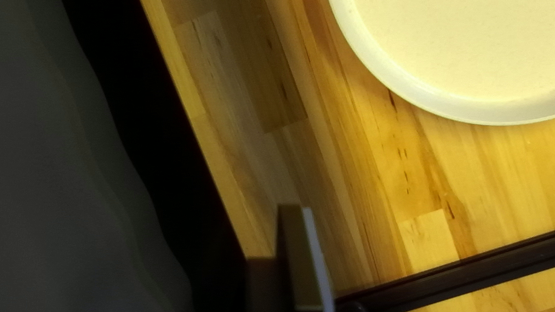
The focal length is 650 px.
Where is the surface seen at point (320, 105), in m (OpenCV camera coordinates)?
(0.031, -0.036, 0.485)

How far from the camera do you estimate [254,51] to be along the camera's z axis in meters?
0.48

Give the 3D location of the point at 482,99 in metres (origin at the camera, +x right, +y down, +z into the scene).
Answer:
(0.142, -0.038, 0.473)

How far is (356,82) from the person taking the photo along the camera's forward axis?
481mm

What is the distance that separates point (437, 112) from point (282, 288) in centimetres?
36.3

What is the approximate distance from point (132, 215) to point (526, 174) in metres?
0.34

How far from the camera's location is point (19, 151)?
0.50m

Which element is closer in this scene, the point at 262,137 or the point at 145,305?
the point at 262,137

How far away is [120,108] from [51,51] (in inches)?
3.19

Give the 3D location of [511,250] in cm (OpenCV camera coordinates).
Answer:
(17.4, 7.2, 49.6)

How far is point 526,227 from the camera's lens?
49.4 centimetres

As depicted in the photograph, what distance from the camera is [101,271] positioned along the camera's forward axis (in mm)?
531

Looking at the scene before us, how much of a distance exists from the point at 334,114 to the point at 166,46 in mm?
133

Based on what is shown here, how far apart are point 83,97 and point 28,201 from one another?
0.494 ft

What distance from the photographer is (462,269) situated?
0.50 metres

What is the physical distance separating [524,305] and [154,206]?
34.4cm

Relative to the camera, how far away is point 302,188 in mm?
497

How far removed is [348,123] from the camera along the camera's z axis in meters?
0.49

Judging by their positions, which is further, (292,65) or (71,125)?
(71,125)

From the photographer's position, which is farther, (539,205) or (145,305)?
(145,305)

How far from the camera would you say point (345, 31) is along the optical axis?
1.509ft
